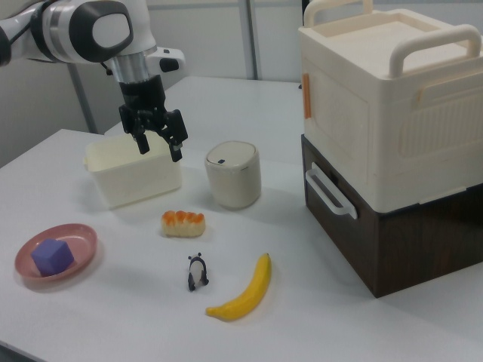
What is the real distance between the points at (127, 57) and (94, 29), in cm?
10.0
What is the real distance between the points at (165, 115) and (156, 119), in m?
0.02
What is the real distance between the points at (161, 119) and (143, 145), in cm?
10.9
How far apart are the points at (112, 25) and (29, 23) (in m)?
0.14
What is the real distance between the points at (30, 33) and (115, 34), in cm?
13.6
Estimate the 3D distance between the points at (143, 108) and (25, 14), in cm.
23.3
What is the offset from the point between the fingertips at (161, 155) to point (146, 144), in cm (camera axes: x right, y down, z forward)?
-3.3, -2.4, 2.2
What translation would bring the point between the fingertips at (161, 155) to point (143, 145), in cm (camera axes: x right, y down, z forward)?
-3.9, -2.2, 1.4
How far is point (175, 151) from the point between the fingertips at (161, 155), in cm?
5.8
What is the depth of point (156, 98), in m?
0.83
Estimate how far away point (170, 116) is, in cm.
82.1
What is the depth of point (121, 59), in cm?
77.3
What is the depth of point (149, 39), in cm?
78.2
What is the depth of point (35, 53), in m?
0.73
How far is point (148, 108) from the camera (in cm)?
82.5
